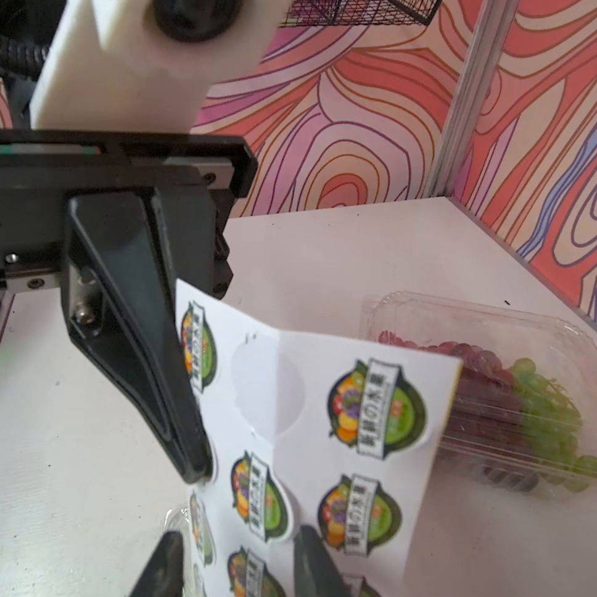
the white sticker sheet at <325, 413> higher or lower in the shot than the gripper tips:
higher
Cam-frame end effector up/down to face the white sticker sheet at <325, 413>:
up
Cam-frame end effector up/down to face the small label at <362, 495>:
up
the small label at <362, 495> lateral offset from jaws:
right: 0.9 inches
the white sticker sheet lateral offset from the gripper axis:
right: 0.6 inches
